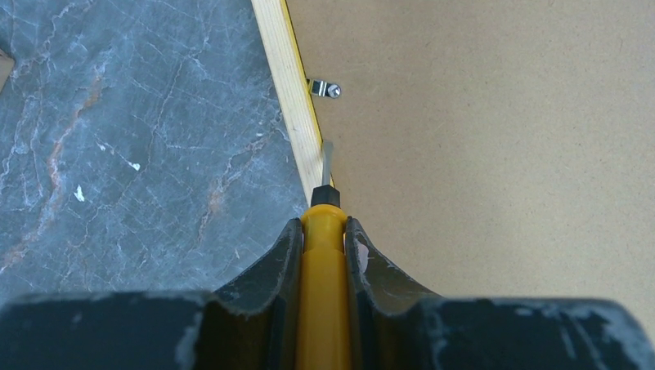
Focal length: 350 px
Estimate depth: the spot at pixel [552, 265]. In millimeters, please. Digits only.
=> 195
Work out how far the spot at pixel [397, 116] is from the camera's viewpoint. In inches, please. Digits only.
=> 7.4
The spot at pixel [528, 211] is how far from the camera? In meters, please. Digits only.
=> 0.190
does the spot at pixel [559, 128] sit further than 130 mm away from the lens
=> yes
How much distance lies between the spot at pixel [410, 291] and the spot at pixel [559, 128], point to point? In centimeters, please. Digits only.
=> 15.2
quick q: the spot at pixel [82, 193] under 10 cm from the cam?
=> no
